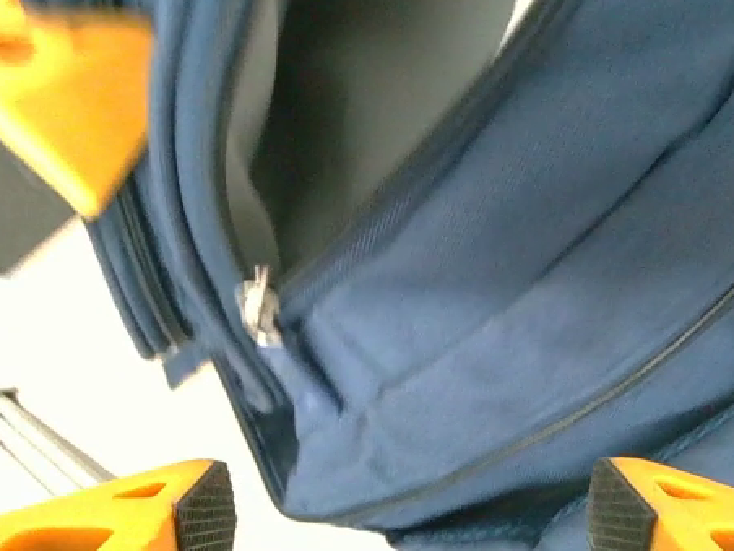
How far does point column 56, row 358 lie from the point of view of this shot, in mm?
~605 mm

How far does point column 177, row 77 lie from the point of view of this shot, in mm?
~120 mm

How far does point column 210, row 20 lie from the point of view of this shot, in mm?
~116 mm

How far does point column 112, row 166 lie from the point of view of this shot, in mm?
~122 mm

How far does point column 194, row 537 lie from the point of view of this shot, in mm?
~82 mm

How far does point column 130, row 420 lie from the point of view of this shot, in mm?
~515 mm

